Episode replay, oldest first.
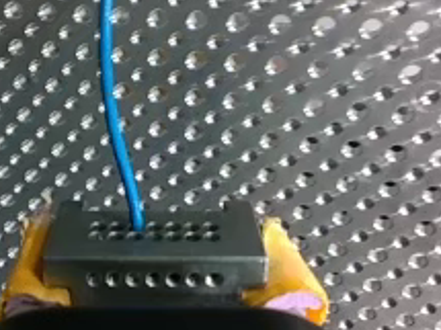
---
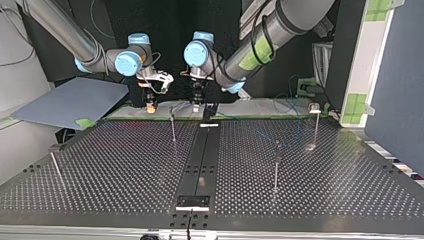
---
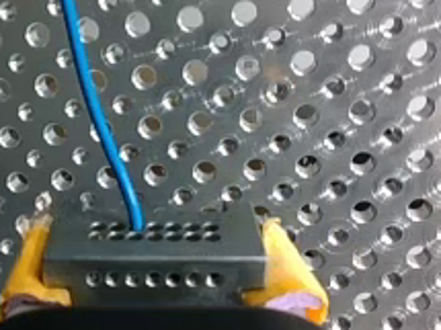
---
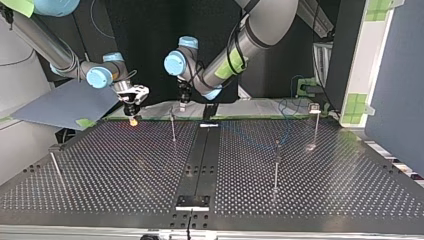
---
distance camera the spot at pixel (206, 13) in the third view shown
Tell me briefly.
Depth: 0.229 m.
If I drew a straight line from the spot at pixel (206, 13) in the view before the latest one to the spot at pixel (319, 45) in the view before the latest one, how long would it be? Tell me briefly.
About 0.043 m, straight-line.
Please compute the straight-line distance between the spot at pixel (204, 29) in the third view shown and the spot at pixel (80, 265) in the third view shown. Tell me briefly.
About 0.140 m.
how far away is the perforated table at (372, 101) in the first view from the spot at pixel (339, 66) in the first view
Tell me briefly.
Roughly 0.023 m.
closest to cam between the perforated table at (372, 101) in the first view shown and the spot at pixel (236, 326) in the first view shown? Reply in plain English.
Looks like the spot at pixel (236, 326) in the first view shown.
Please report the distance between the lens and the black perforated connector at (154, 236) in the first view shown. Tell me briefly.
Close to 0.117 m.
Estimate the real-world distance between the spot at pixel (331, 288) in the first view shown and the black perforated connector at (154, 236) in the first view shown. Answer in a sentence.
My estimate is 0.259 m.
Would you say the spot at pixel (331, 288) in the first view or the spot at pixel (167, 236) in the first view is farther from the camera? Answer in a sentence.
I'd go with the spot at pixel (331, 288) in the first view.
